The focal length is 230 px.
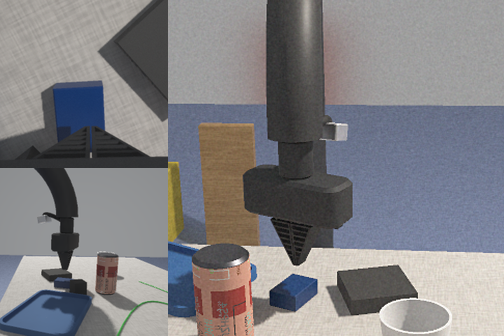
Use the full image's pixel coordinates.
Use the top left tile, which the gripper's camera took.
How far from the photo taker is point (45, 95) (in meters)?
0.214

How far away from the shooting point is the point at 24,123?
0.221m

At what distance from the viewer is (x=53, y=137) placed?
0.224 meters

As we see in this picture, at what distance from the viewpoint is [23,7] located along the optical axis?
0.646 ft

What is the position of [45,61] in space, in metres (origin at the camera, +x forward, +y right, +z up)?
(0.207, -0.033, 0.020)

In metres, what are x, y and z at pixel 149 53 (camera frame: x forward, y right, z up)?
(0.179, 0.051, 0.024)

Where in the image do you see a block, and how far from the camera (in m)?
(78, 107), 0.191 m

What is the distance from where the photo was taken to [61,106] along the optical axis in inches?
7.54

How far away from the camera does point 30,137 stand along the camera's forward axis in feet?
0.736

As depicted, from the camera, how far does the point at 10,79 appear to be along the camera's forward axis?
0.212 metres

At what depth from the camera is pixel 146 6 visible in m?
0.193

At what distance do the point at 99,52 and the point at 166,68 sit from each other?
59 millimetres
